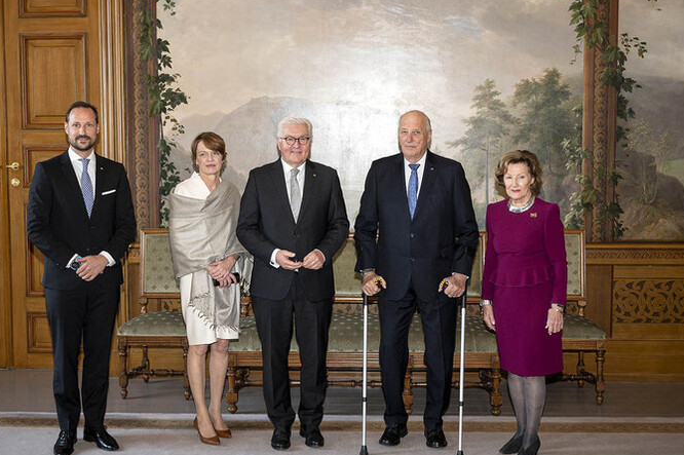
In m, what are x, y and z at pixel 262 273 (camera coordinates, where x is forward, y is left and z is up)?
(3.65, 0.40, -0.23)

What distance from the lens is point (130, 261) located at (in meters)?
5.17

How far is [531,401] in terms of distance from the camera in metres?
3.52

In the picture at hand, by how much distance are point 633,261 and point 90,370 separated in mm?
3607

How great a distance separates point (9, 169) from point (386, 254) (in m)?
3.16

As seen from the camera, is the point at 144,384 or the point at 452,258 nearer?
the point at 452,258

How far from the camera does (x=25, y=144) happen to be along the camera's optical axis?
5283 mm

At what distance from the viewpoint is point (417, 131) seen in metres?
3.65

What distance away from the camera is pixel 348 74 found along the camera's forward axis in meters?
5.05

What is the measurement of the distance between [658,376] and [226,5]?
3.96m

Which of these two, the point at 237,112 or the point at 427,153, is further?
the point at 237,112

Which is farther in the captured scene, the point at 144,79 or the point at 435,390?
the point at 144,79

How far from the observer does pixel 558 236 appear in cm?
346

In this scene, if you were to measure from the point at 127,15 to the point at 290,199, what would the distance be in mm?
2282

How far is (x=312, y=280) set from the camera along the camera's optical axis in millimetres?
3612

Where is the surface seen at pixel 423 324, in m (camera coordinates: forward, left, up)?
(3.73, -0.42, -0.49)

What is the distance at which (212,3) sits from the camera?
16.5 feet

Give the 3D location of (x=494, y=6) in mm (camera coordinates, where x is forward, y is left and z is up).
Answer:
(4984, -1049, 1521)

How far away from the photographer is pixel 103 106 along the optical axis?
5.08 metres

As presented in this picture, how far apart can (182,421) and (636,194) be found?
338cm

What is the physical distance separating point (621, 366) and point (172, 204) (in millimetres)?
3345
